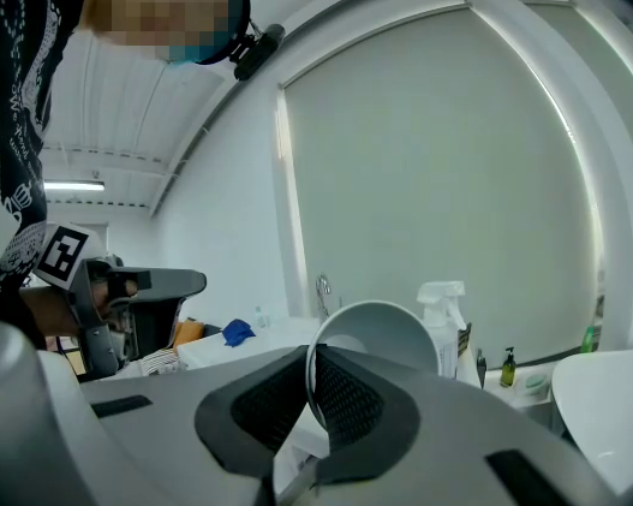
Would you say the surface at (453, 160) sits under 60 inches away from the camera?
yes
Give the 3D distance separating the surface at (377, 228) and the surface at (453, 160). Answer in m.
Approximately 0.478 meters.
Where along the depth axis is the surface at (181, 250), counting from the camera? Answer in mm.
Somewhere near 1973 millimeters.
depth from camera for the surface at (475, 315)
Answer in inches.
23.8 inches from the camera.
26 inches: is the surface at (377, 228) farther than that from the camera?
yes
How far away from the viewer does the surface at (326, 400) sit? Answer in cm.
The depth is 8.4 centimeters.
